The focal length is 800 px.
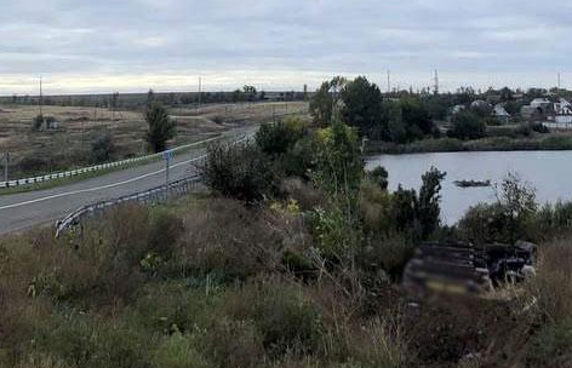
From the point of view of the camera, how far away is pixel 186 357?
8692mm

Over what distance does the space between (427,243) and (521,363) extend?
26.4 ft

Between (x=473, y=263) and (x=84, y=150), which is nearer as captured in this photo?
(x=473, y=263)

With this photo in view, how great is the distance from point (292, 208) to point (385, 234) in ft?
12.5

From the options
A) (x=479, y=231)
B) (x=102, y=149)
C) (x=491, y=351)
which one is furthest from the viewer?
(x=102, y=149)

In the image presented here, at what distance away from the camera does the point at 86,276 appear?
1240cm

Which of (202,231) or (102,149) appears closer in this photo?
(202,231)

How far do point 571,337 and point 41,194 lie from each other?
2860 cm

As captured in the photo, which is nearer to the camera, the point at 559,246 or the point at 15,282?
the point at 15,282

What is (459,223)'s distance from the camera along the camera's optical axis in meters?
23.8

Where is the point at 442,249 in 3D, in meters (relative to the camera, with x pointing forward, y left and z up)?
(16.36, -3.25, -1.37)

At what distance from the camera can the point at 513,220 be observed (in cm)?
2284

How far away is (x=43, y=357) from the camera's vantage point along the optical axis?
7.25 m

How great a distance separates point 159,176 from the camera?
139ft

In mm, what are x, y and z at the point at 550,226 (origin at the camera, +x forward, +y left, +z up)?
(22488, -7594, -1237)

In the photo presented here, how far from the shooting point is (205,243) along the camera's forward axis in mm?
16432

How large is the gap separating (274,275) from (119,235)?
11.2 ft

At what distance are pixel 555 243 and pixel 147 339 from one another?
855 centimetres

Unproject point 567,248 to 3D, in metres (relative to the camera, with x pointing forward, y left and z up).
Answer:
(13.67, -4.92, -1.13)

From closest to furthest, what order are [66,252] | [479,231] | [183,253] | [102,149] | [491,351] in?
[491,351]
[66,252]
[183,253]
[479,231]
[102,149]

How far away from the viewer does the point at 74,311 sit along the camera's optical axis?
1073 centimetres

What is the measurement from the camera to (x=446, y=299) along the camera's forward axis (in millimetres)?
12395

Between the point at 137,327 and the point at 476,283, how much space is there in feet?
18.4
